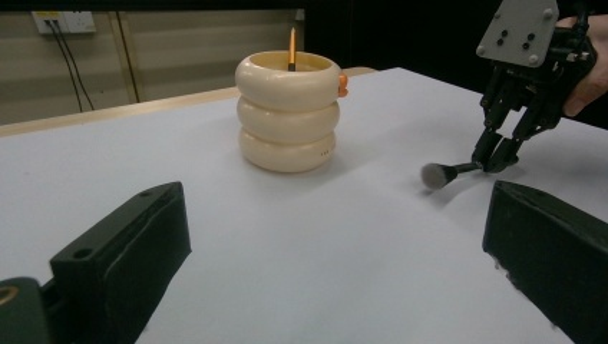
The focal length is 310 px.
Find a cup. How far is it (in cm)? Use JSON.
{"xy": [287, 108], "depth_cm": 26.8}
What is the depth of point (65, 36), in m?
1.131
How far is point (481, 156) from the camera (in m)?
0.324
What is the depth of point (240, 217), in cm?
25.3
